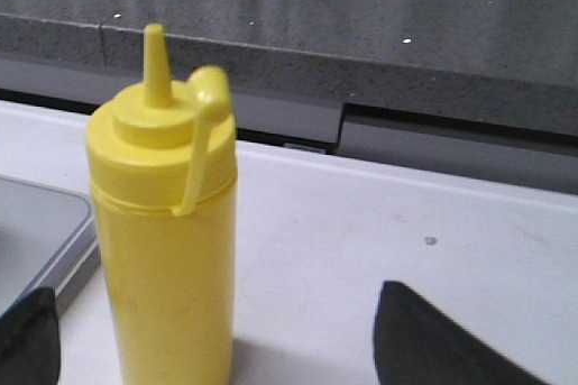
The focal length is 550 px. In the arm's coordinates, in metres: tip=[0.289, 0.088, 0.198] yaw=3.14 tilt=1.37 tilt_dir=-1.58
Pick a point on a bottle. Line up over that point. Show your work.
Bottle: pixel (161, 139)
Spot straight below the gripper: below the image
Offset right in the image ≈ -0.023 m
Offset up in the image ≈ 0.100 m
Image right, in the arm's axes = (cos(yaw), sin(yaw)) = (cos(3.14), sin(3.14)) = (-1.000, 0.002)
Image up, in the arm's axes = (-sin(yaw), cos(yaw)) = (-0.002, -1.000)
Move = offset right · image right + offset up · image up = -0.023 · (-1.000, 0.002) + 0.100 · (-0.002, -1.000) = (0.023, -0.100) m
Target = tip + move = (0.289, 0.088) + (0.023, -0.100) = (0.312, -0.012) m
Distance to move = √(0.023² + (-0.100)²) = 0.103 m
Lined up before the move (within 0.02 m)? 0.103 ≥ 0.02, so no
